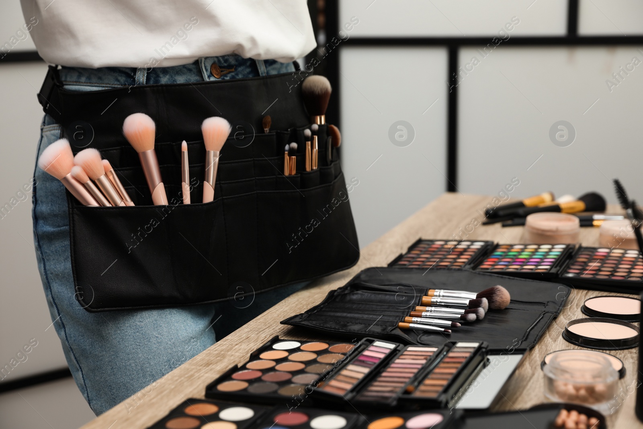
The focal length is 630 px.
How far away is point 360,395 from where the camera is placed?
554 millimetres

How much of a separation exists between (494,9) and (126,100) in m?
1.74

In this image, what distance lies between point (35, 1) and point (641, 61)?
6.04ft

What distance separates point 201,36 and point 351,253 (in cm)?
40

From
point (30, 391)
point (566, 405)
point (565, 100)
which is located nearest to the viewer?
point (566, 405)

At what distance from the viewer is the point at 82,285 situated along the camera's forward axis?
29.3 inches

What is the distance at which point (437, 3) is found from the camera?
2.25 m

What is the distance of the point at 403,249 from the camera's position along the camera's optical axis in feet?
3.62

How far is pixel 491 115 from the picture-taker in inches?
89.1

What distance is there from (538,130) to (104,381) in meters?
1.79

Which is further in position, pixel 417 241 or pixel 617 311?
pixel 417 241

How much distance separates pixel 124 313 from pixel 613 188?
1.85 meters

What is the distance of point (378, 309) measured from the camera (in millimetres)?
792

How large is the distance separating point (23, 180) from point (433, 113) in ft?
4.75

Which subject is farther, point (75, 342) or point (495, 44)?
point (495, 44)

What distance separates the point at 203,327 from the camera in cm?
81

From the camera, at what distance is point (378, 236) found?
2613 millimetres

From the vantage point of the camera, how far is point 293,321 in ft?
2.48

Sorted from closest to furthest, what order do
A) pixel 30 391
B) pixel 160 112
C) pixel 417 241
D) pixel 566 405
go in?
pixel 566 405, pixel 160 112, pixel 417 241, pixel 30 391

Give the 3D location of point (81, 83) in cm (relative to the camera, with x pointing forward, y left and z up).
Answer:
(78, 29, 16)

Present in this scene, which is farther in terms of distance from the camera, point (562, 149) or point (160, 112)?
point (562, 149)

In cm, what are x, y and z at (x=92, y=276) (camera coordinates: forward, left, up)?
(75, 27, -7)

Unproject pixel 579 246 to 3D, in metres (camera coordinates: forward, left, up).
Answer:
(1.05, -0.43, -0.05)
